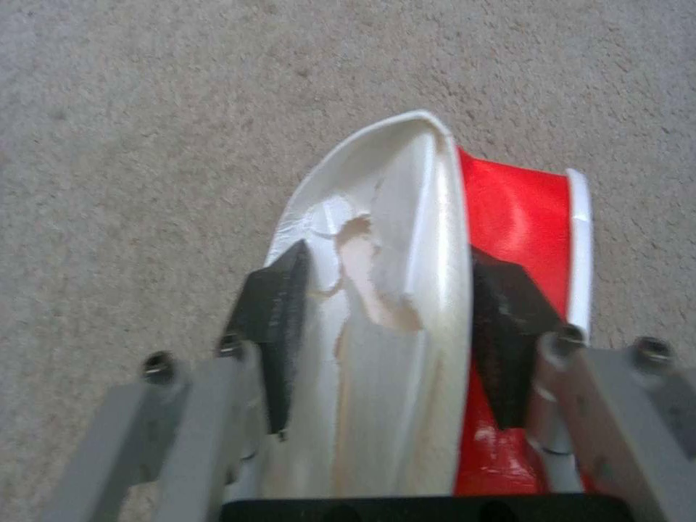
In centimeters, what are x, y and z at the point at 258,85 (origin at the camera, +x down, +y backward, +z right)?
(-6.7, -17.7, -4.6)

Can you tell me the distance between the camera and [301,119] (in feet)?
0.563

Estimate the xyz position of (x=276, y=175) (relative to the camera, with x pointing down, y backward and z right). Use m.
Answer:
(-0.030, -0.164, -0.034)

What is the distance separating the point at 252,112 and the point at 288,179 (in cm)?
3.4

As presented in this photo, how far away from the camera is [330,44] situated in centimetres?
18.5

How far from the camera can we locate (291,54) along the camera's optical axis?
0.183 metres

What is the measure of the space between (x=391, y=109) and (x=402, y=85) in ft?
0.037

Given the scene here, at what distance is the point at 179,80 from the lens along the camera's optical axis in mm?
176

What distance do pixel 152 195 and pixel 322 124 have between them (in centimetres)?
8.2

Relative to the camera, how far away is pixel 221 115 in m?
0.172

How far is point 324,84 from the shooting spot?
0.580ft

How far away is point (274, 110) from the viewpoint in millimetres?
173

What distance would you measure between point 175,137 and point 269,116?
4.5 centimetres

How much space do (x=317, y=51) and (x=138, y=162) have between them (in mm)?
97

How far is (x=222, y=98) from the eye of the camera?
17.5 cm

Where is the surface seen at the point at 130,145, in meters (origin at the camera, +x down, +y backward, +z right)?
(-0.041, -0.164, -0.103)

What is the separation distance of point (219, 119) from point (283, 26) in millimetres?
54

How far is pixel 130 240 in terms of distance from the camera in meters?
0.150
